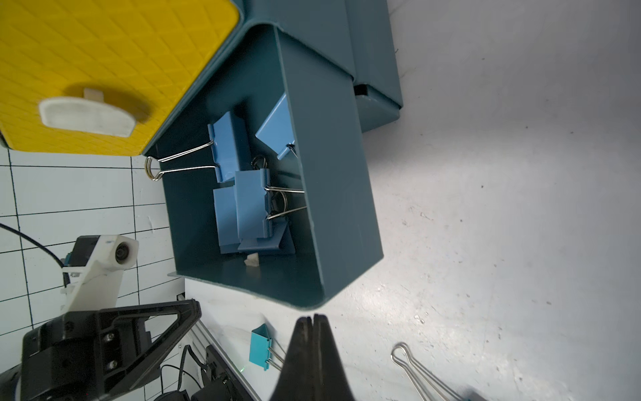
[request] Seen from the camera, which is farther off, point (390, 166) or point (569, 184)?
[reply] Point (390, 166).
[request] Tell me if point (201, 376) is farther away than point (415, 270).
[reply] Yes.
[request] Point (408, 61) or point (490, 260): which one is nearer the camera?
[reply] Point (490, 260).
